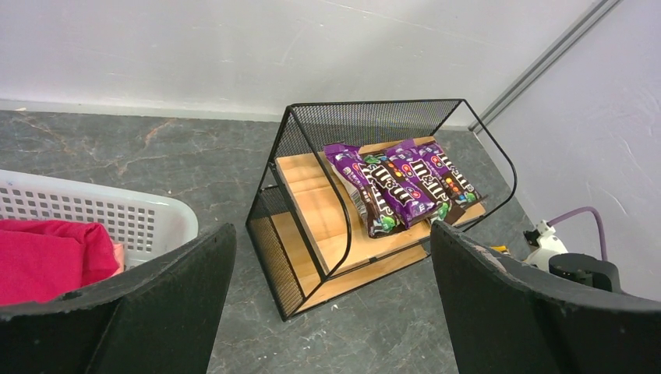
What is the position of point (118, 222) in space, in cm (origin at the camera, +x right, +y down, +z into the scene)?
(-25.2, 4.0, 38.7)

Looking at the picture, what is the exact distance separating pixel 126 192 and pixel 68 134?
8.59 inches

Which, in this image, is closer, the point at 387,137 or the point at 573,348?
the point at 573,348

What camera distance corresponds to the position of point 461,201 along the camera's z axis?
0.466 metres

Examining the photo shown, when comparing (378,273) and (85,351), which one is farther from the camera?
(378,273)

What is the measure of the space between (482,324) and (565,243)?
86.6 cm

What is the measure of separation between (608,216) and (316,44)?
2.328 feet

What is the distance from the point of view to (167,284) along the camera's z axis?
8.8cm

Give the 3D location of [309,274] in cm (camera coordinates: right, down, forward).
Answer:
(-3.1, 10.5, 41.0)

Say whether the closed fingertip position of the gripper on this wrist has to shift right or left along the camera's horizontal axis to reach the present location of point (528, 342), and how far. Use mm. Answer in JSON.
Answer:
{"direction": "right", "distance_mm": 45}

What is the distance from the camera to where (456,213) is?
450mm

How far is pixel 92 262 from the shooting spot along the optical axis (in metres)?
0.369

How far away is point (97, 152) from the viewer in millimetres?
492

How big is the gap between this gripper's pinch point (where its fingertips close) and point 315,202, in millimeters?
240

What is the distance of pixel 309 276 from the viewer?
0.410 metres

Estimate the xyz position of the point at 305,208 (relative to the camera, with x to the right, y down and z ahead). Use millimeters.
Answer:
(-33, 23, 380)

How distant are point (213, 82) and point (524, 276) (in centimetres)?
59.7

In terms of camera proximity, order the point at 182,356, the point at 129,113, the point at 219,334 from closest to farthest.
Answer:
1. the point at 182,356
2. the point at 219,334
3. the point at 129,113

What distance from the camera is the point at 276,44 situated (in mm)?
563

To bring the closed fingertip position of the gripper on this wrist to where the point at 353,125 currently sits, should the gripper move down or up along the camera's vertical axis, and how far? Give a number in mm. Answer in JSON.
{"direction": "up", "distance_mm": 95}

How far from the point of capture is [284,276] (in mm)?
439

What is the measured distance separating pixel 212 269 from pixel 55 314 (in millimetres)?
66

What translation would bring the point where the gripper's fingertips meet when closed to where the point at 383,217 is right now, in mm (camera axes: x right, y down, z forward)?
(57, 15, 240)

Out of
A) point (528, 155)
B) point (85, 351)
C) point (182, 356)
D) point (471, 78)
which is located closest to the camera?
point (85, 351)

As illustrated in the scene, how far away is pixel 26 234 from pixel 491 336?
43.4cm

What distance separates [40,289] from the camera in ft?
1.081
